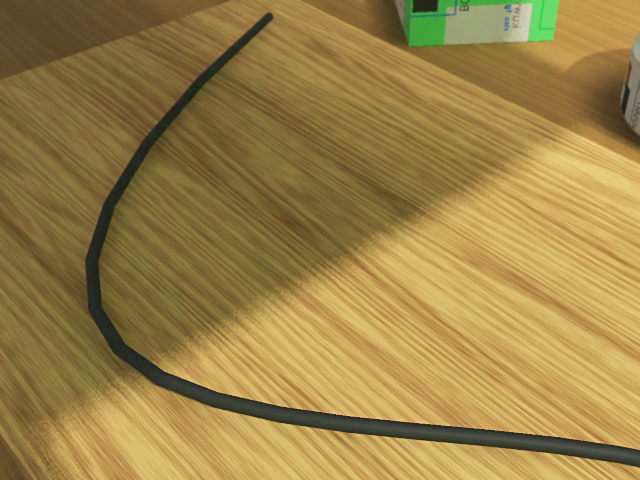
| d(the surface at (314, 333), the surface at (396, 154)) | 10.3 cm |
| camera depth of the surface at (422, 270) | 29.2 cm |
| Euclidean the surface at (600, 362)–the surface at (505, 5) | 22.4 cm |
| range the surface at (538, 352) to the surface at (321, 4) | 27.7 cm |
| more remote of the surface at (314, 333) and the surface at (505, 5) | the surface at (505, 5) |
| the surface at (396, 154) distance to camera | 34.7 cm |
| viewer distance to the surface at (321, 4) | 48.0 cm |
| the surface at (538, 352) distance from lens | 26.3 cm |
